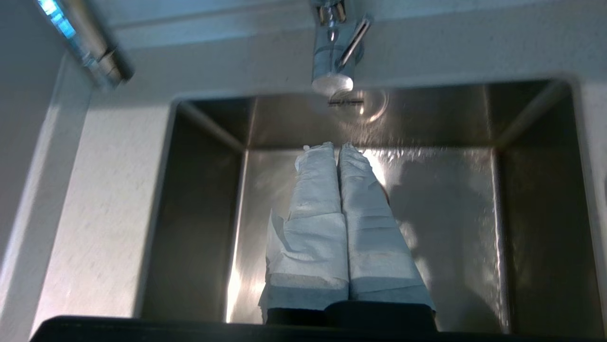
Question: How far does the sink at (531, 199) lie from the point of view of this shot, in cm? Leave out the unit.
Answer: 39.9

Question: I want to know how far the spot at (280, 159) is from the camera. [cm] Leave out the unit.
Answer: 60.8

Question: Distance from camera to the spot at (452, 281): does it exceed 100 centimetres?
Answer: No.

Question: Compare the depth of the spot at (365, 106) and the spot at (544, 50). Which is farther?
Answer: spot at (365, 106)

